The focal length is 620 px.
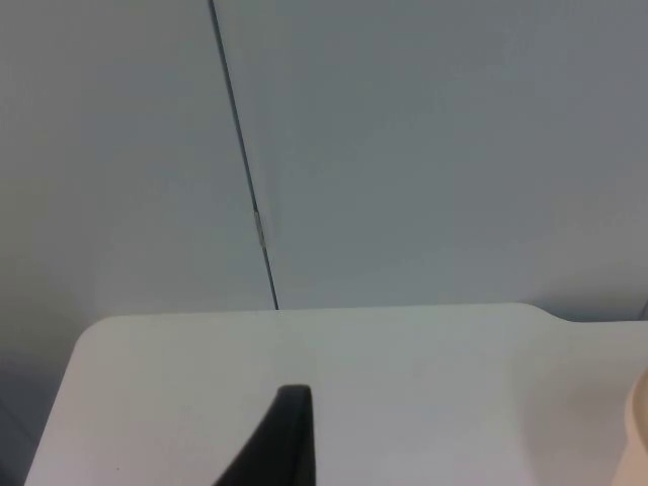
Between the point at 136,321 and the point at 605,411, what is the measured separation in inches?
18.79

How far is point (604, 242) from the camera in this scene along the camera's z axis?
0.595 meters

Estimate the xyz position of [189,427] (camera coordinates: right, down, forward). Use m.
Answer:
(-0.127, 0.160, 0.576)

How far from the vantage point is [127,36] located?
17.68 inches

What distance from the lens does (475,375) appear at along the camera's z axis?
0.600 meters

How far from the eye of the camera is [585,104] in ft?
1.593

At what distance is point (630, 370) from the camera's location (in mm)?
596

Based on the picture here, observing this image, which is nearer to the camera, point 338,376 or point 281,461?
point 281,461

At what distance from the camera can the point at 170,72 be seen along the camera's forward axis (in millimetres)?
468

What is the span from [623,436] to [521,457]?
0.092m

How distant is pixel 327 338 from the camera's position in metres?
0.643

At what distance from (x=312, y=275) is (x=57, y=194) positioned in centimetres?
25.0

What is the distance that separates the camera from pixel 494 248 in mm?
603

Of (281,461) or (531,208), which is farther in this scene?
(531,208)

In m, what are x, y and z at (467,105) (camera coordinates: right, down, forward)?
(0.109, -0.116, 0.487)

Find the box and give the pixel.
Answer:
[638,436]

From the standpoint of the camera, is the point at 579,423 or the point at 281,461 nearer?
the point at 281,461

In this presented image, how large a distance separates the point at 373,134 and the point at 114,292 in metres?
0.333
